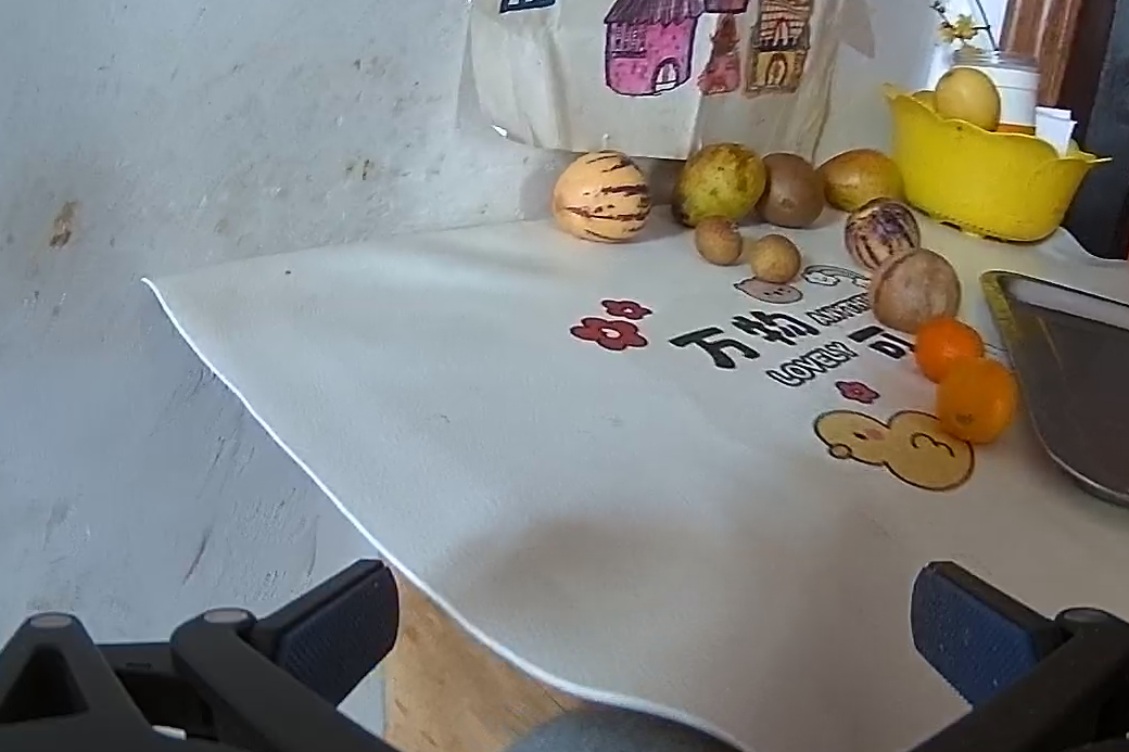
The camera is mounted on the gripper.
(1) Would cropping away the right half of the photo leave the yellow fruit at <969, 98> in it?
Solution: no
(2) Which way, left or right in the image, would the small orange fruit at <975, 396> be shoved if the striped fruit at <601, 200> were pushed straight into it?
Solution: right
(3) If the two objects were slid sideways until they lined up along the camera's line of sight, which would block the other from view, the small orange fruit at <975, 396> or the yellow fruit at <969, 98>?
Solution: the small orange fruit
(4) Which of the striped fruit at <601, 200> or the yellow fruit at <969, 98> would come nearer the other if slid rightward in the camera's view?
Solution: the striped fruit
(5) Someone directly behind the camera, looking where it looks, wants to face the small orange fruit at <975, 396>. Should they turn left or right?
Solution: right
